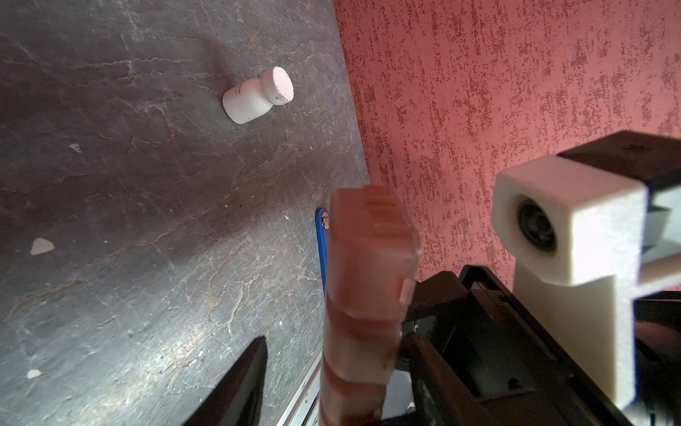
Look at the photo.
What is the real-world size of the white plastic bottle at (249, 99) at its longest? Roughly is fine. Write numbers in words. seventy-seven millimetres
